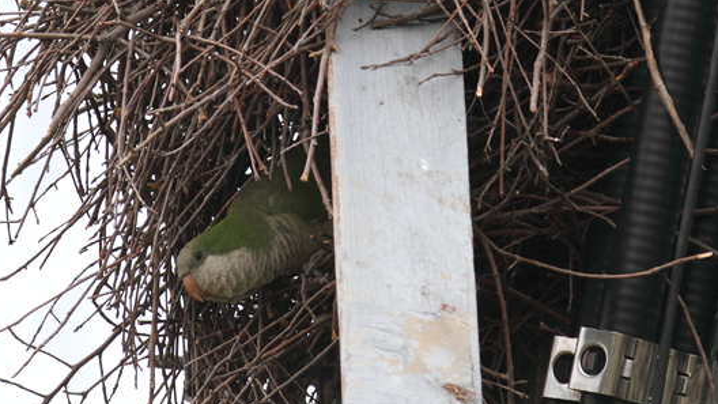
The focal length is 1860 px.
Question: Determine the distance from the metal clamp at (630, 373) to the monk parakeet at (260, 233). Answer in cm.
Answer: 27cm

Question: How wide do my fingers need to spread to hold the monk parakeet at (260, 233) in cm?
Answer: 6cm

